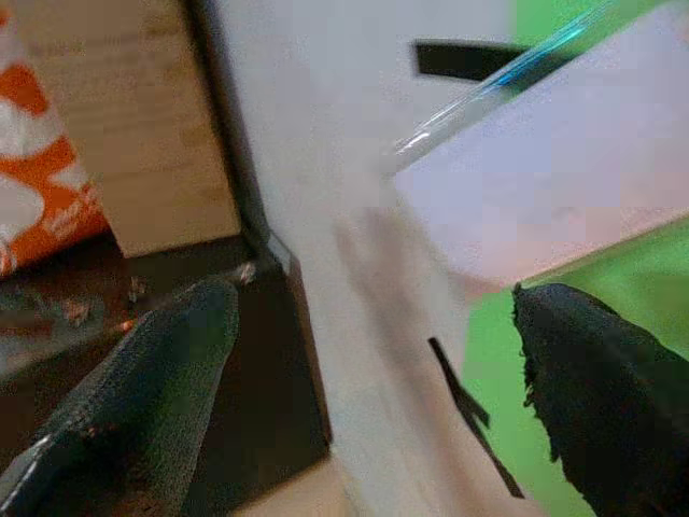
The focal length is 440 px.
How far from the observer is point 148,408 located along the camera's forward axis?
0.06 metres

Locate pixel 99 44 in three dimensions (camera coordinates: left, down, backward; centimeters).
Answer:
(25.7, -22.0, -46.1)

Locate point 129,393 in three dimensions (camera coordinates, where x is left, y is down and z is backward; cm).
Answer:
(3.0, 1.9, -6.1)

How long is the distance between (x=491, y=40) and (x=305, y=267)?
1.403 feet

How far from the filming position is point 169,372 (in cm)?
6.8

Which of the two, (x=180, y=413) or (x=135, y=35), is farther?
(x=135, y=35)

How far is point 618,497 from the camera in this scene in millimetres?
69

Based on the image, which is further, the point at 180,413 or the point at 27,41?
the point at 27,41

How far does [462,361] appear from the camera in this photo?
0.934ft

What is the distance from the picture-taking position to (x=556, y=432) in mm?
86

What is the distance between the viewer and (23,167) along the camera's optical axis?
21.77 inches

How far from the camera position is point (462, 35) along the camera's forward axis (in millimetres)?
182

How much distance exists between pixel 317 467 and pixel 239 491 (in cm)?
15.1

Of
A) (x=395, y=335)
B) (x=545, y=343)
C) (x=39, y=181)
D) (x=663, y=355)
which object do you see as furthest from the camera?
(x=39, y=181)

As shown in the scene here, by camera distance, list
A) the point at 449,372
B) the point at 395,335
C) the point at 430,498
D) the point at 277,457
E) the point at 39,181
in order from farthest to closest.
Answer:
the point at 277,457
the point at 39,181
the point at 430,498
the point at 395,335
the point at 449,372

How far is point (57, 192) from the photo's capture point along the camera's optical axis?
58.3cm

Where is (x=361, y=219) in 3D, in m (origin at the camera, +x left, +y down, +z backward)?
(-0.014, -0.029, -0.357)

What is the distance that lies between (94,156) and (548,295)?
56.2 cm

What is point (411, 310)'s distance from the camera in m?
0.33

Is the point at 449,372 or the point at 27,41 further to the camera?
the point at 27,41
